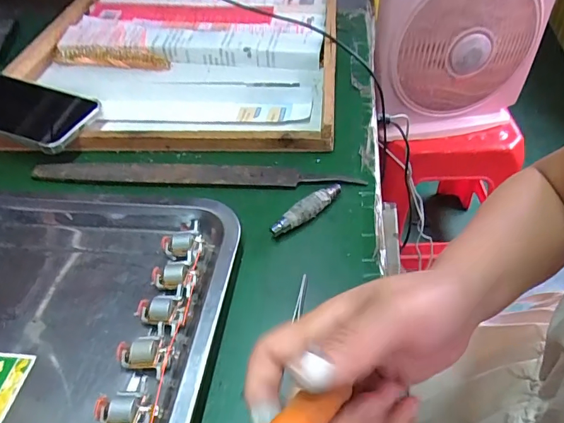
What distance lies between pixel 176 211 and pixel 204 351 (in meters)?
0.126

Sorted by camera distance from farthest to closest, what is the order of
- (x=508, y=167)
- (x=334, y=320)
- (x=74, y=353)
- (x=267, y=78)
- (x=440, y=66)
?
(x=508, y=167)
(x=440, y=66)
(x=267, y=78)
(x=74, y=353)
(x=334, y=320)

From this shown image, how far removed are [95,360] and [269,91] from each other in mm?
297

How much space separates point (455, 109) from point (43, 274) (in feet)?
2.658

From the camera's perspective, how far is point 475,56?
746 mm

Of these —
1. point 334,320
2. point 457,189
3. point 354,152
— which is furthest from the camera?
point 457,189

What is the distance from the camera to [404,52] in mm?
728

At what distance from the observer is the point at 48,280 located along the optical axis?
324mm

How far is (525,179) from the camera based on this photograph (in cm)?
32.3

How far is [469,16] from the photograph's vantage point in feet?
2.299

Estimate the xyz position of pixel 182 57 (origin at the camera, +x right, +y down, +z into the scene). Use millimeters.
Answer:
(-125, -194, 539)

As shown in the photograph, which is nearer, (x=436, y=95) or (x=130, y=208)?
(x=130, y=208)

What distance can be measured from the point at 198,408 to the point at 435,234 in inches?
47.24

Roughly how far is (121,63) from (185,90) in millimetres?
139

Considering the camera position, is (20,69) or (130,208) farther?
(20,69)

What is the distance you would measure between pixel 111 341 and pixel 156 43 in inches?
15.42

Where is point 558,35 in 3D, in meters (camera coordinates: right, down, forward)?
(1.139, -0.725, 1.664)

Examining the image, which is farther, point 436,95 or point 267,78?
point 436,95

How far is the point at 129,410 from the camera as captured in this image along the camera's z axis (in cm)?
24.1

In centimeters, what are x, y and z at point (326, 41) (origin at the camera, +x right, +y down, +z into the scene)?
(5.3, -20.0, 49.1)

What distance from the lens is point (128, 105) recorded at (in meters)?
0.478

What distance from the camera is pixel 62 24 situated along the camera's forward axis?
23.16 inches

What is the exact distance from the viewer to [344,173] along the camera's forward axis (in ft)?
1.227
